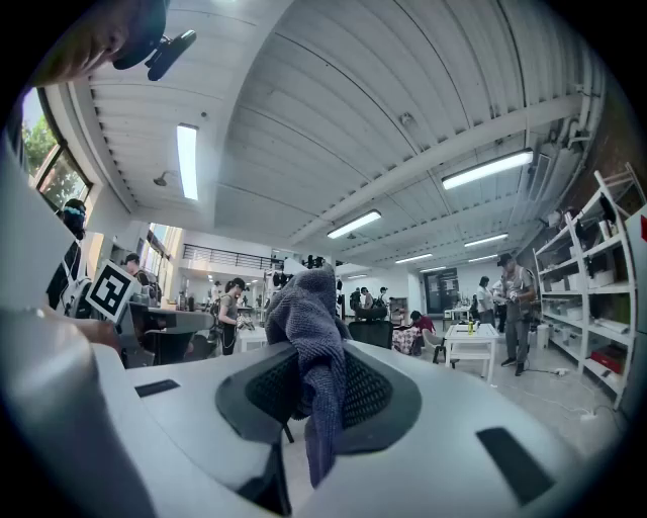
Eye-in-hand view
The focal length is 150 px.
Input: Determine whether pixel (430, 218) or pixel (341, 163) is closer to the camera.
Output: pixel (341, 163)
Input: Please compute the straight-line distance between pixel (376, 211) and pixel (345, 163). (in meters) A rough figure will do. Number only.
Output: 0.9
Input: Distance, pixel (252, 337) to pixel (364, 232)? (in meters) A rough figure will do. Number only.
Output: 3.2
